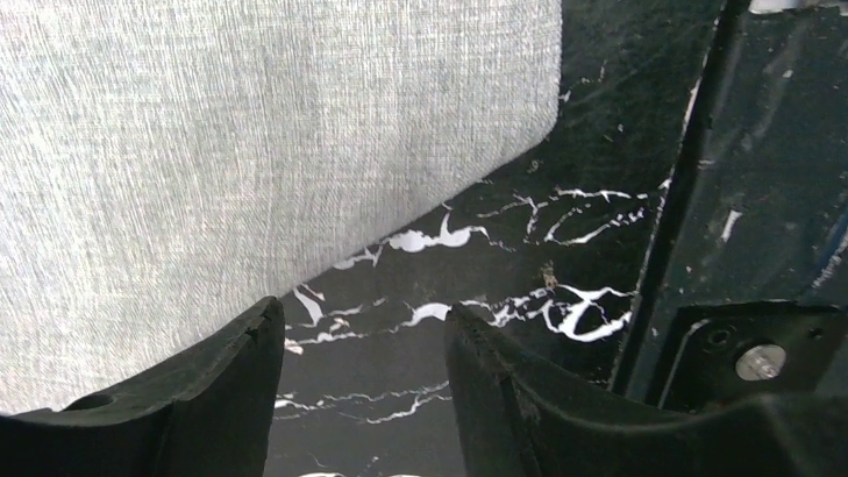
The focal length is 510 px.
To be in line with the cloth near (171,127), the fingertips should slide 59 mm left.
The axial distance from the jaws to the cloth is 45 mm.
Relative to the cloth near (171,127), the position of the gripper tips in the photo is lower.
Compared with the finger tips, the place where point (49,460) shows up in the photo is lower.
